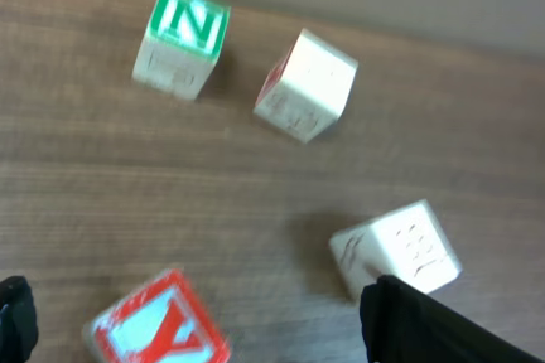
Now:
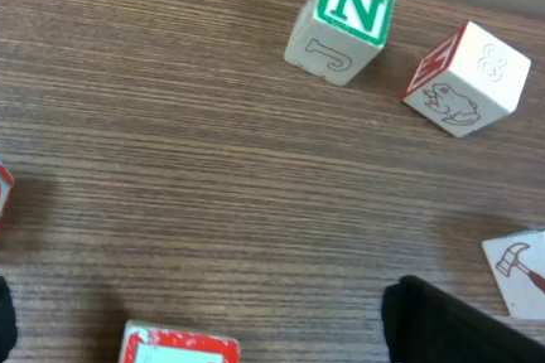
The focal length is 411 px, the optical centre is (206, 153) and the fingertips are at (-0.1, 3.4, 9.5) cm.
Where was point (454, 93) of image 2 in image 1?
[291, 102]
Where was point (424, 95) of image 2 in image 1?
[268, 105]
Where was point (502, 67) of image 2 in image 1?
[330, 74]
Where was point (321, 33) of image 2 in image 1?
[158, 51]
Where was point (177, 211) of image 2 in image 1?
[13, 242]
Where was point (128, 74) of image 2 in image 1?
out of view
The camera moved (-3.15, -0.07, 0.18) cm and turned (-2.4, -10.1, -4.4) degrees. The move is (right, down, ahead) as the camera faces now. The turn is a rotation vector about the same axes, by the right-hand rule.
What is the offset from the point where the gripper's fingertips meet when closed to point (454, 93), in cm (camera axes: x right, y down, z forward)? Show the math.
Match in image 1: (291, 102)
Lens distortion: small
Without the rotation = (291, 102) rotated by (2.4, 10.1, 4.4) degrees = (376, 91)
Disparity in x = 376 - 454 = -78 px
Pixels from centre = 376 - 206 = 170 px
Depth = (focal length * move right - pixels from centre * move ahead) / disparity = (411 * (-3.15) - 170 * 0.18) / (-78) = (-1294.65 - 30.6) / (-78) = -1325.25 / (-78) = 17.0 cm
Right of the camera = (x - centre x) * depth / focal length = (454 - 206) * 17.0 / 411 = 10.3 cm
Down from the camera = (y - centre y) * depth / focal length = (93 - 153) * 17.0 / 411 = -2.5 cm
Offset = (right, down, depth) - fingertips = (10.3, -2.5, 17.0) - (-0.1, 3.4, 9.5) = (10.4, -5.9, 7.5) cm
Between the fingers? no
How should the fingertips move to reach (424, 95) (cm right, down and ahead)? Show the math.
Match in image 1: (268, 105)
Lens distortion: small
Without the rotation = (268, 105) rotated by (2.4, 10.1, 4.4) degrees = (350, 93)
Disparity in x = 350 - 424 = -74 px
Pixels from centre = 350 - 206 = 144 px
Depth = (focal length * move right - pixels from centre * move ahead) / disparity = (411 * (-3.15) - 144 * 0.18) / (-74) = (-1294.65 - 25.92) / (-74) = -1320.57 / (-74) = 17.8 cm
Right of the camera = (x - centre x) * depth / focal length = (424 - 206) * 17.8 / 411 = 9.4 cm
Down from the camera = (y - centre y) * depth / focal length = (95 - 153) * 17.8 / 411 = -2.5 cm
Offset = (right, down, depth) - fingertips = (9.4, -2.5, 17.8) - (-0.1, 3.4, 9.5) = (9.5, -5.9, 8.3) cm
Between the fingers? no
